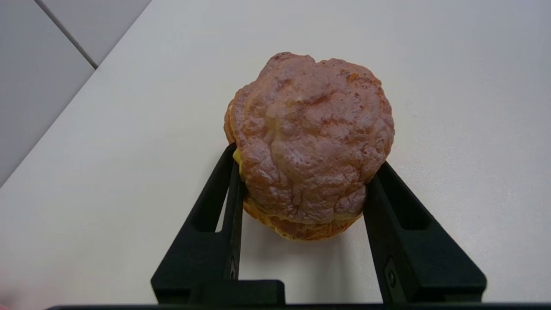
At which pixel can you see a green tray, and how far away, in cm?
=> I don't see any green tray in this image.
What's the distance between pixel (323, 251) and pixel (525, 236)? Answer in a sentence.
=> Measured point to point, pixel (323, 251) and pixel (525, 236) are 9.4 centimeters apart.
Locate a cream puff with one point.
=> (308, 142)
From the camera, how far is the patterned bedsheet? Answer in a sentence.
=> I don't see a patterned bedsheet.
